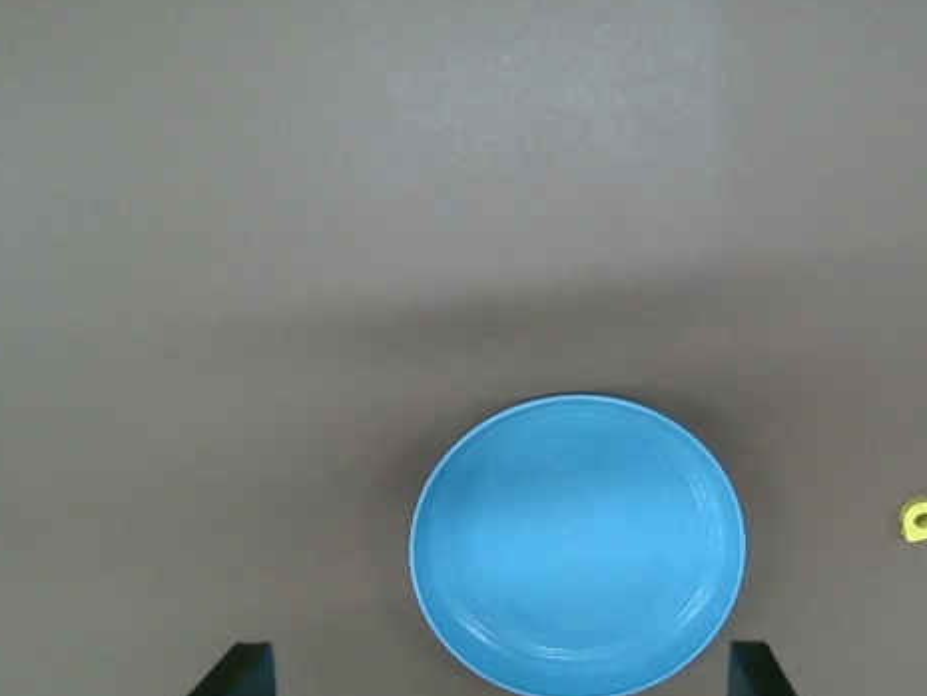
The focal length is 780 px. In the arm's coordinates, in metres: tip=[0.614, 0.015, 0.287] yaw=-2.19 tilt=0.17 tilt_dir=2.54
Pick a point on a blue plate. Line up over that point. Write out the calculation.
Blue plate: pixel (579, 539)
Spot straight below the gripper: (532, 346)
Error right in the picture ≈ 0.026 m
Error up in the picture ≈ -0.119 m
Picture right, in the arm's axes = (cos(yaw), sin(yaw)) = (cos(-2.19), sin(-2.19)) = (-0.580, -0.814)
Picture up, in the arm's axes = (-sin(yaw), cos(yaw)) = (0.814, -0.580)
Move = error right × picture right + error up × picture up = 0.026 × (-0.580, -0.814) + (-0.119) × (0.814, -0.580) = (-0.112, 0.048) m
Goal = tip + move = (0.614, 0.015) + (-0.112, 0.048) = (0.502, 0.063) m
Distance to move = √((-0.112)² + 0.048²) = 0.122 m
Lined up to begin with (within 0.02 m)? 0.122 ≥ 0.02, so no
